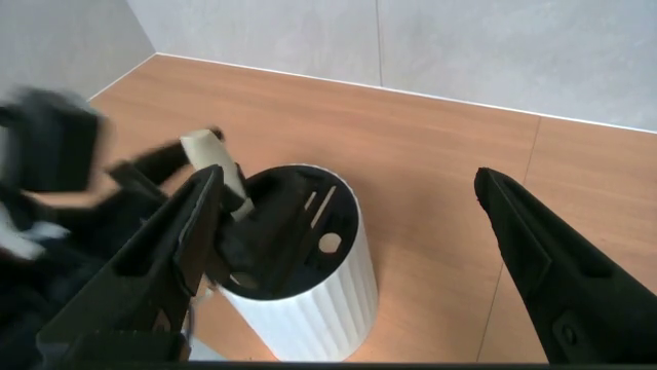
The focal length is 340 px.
**Less than 40 inches between the lens and pixel <363, 31>?
(A) Yes
(B) No**
A

**How far from the camera would you say pixel <642, 209> is?
(A) 10.7 inches
(B) 19.6 inches**
B

**Report the depth value at pixel <366, 190>.
(A) 16.2 inches
(B) 23.6 inches**
B

